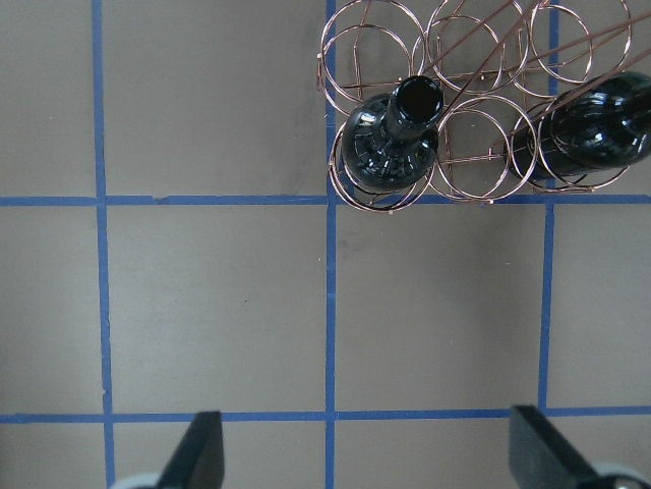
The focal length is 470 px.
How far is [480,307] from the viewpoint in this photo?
0.519 m

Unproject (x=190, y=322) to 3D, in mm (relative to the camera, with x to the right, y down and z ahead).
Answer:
(-153, 89, 512)

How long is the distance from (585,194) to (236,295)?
396 millimetres

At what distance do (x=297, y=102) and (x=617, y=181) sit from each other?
1.177ft

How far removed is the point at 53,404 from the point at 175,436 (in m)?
0.138

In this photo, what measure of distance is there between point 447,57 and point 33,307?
517 mm

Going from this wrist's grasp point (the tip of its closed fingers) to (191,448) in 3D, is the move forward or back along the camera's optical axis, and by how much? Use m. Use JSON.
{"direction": "back", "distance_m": 0.039}

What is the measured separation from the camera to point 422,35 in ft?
1.425

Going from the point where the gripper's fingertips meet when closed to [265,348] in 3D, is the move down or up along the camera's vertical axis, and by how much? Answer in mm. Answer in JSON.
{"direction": "down", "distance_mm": 59}

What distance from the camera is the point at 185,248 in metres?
0.505

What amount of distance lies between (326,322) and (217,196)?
18.0cm

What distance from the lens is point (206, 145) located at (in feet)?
1.630

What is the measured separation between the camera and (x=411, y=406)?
526mm

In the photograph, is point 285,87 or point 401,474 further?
point 401,474

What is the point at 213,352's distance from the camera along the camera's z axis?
51.6 centimetres

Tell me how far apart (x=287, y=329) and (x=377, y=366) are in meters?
0.108

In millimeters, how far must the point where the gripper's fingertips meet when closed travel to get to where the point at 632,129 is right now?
293

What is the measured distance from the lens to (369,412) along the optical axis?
0.525 meters

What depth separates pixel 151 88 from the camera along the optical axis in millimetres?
490

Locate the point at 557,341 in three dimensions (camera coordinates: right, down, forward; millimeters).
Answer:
(253, 113, 525)

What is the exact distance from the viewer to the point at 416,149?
0.325 meters

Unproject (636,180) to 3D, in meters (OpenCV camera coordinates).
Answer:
(0.334, -0.066, 0.512)

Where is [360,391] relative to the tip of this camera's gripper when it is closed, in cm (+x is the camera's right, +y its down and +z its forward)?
(2.2, 10.8, 36.4)
